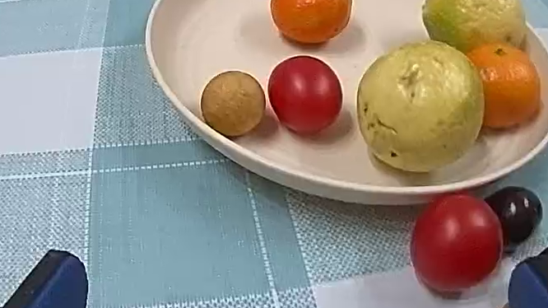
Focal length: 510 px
Q: Distance from camera: which is greater, the small brown fruit at x=233, y=105 or the cream plate at x=212, y=14? Answer in a sentence.
A: The cream plate lies farther out.
Q: Distance of the checked cloth at x=64, y=170 from the lens (cm)? Answer in a sentence.
A: The camera is 19 cm from the checked cloth at x=64, y=170.
Q: Please work out how wide the red tomato at x=305, y=94 is. [cm] Tell me briefly.
A: Somewhere near 3 cm.
Q: Distance of the red tomato at x=305, y=94 from the lens (cm)? Tell me briefly.
A: 19 cm from the camera.
Q: Straight-line distance, the checked cloth at x=64, y=170 to the cream plate at x=212, y=14 (cm)? Tell me briefly.
A: About 12 cm, straight-line.
